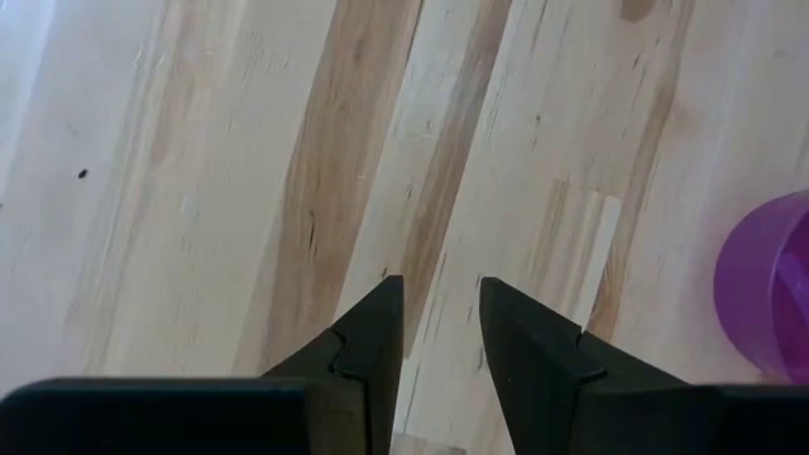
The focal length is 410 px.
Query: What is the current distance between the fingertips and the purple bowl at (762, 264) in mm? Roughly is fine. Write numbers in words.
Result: one hundred seventy-seven millimetres
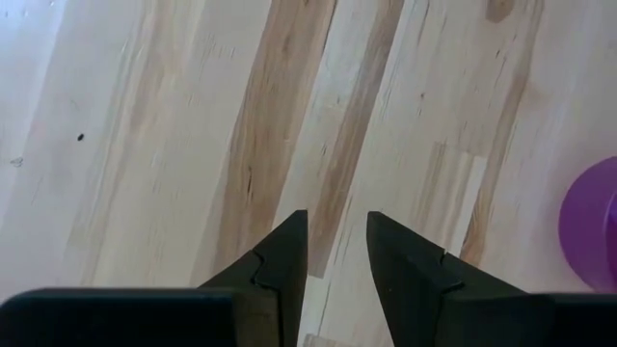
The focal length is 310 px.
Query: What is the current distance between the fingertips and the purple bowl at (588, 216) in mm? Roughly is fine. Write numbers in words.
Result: one hundred eighty-four millimetres
